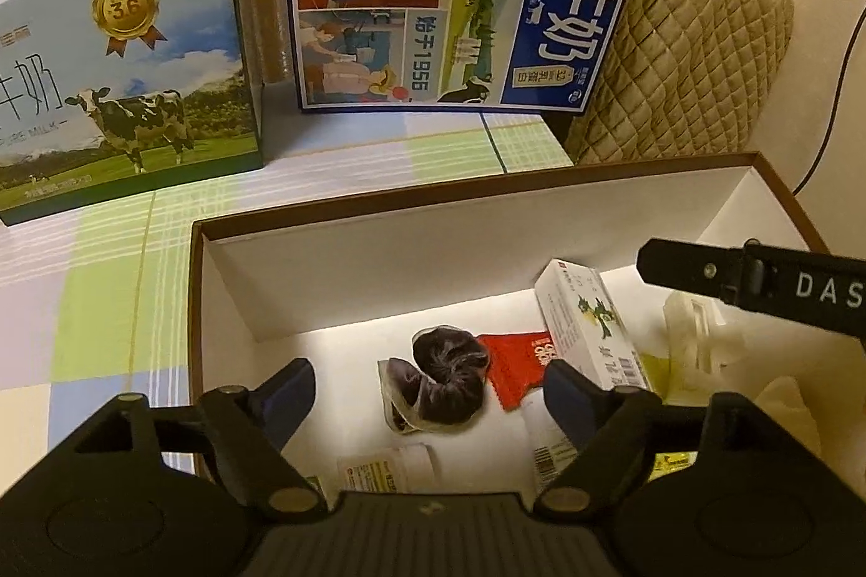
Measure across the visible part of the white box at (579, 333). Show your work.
Real size: about 4.3 cm
Endpoints: (554, 346), (619, 315)
Apparent size = sqrt((619 - 554)^2 + (346 - 315)^2) = 72 px
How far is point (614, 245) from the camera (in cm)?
29.7
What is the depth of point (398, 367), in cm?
23.8
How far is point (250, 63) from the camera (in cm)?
30.9
